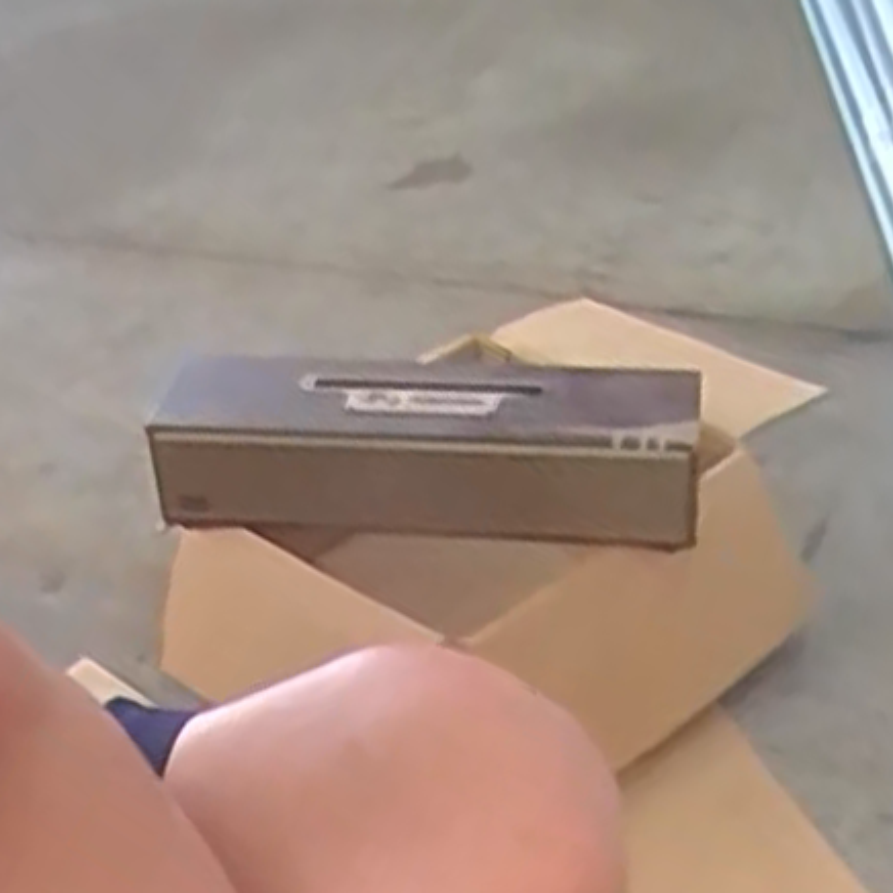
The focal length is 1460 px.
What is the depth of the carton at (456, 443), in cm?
104.3
